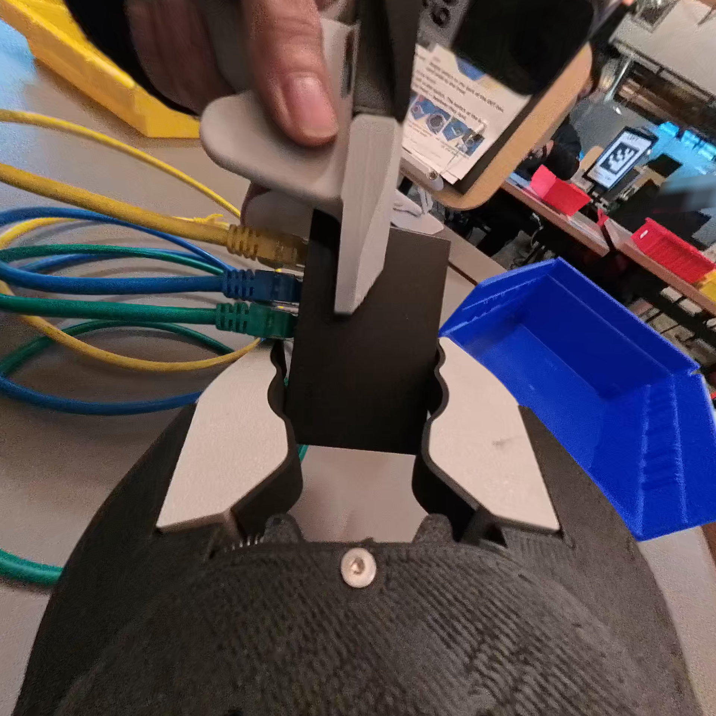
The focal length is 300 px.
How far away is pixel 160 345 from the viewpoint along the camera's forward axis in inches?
8.11

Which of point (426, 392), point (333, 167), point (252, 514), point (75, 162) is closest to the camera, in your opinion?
point (252, 514)

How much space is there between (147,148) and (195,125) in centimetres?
8.1

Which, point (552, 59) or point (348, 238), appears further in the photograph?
point (552, 59)

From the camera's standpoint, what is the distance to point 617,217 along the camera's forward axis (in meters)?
2.081

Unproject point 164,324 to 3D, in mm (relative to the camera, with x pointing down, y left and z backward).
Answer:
(-23, 135, -210)

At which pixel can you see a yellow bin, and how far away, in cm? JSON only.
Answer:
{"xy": [97, 77], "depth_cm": 33.7}

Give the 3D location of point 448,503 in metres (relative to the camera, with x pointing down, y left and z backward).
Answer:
(0.034, -0.021, -0.069)

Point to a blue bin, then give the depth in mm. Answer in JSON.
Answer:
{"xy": [581, 387], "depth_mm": 425}

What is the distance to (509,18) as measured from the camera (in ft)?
0.415

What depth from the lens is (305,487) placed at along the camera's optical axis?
18.7cm

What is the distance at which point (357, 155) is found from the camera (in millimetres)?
86

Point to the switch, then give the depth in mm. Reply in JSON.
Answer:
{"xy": [391, 294], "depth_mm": 110}

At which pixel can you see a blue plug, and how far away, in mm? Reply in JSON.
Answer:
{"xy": [267, 286], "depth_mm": 111}

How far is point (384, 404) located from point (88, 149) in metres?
0.412

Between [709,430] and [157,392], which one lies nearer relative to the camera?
[157,392]

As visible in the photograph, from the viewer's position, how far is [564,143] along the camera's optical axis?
5.598 feet

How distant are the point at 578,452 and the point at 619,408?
0.126 meters

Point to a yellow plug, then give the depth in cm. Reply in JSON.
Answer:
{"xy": [267, 244], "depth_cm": 11.1}

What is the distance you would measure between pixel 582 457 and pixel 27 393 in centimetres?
44.7

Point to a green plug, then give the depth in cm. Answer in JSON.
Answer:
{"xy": [256, 320], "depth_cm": 11.0}

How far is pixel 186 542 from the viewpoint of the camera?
57mm

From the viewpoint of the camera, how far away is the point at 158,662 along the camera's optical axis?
0.040 metres
